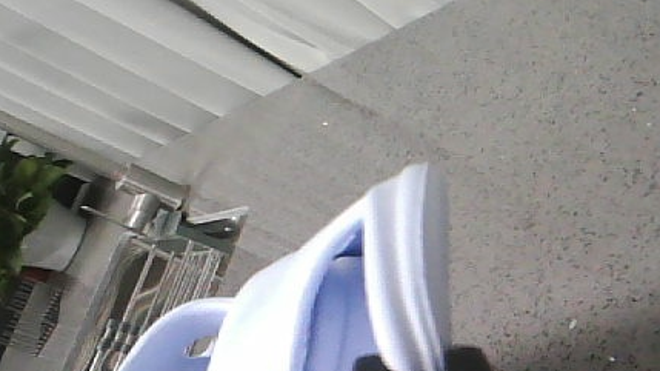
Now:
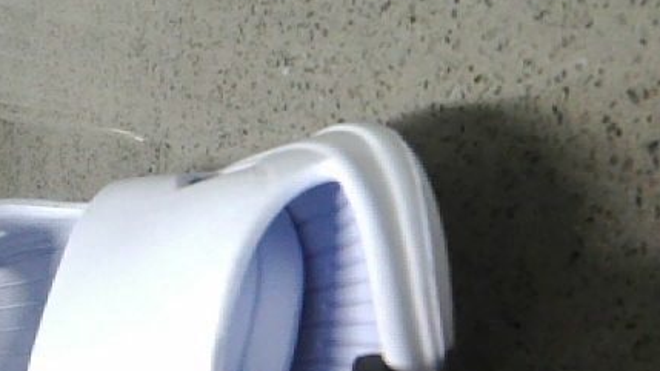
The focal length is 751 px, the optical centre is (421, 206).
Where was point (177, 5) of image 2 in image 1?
[573, 203]
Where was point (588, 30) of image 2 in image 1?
out of view
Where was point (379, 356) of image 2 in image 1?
on the gripper
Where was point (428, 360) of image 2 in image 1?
moved
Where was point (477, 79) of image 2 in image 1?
out of view
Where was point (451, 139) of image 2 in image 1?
out of view
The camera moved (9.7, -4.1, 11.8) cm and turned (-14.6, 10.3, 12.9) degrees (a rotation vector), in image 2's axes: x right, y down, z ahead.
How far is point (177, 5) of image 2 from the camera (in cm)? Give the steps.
Same point in image 1: (573, 203)
Lens distortion: small
Without the rotation = (573, 203) rotated by (14.6, -10.3, -12.9) degrees = (413, -9)
Parallax in x = 413 - 177 = 236 px
Pixels from centre = 413 - 421 = -8 px
Depth = (focal length · move right - pixels from centre · move ahead) / parallax = (751 · 9.7 - (-8) · 11.8) / 236 = (7284.7 - (-94.4)) / 236 = 7379.1 / 236 = 31.3 cm
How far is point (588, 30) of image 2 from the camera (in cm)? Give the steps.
Same point in image 1: out of view, so can't triangulate
Depth ≈ 16.7 cm
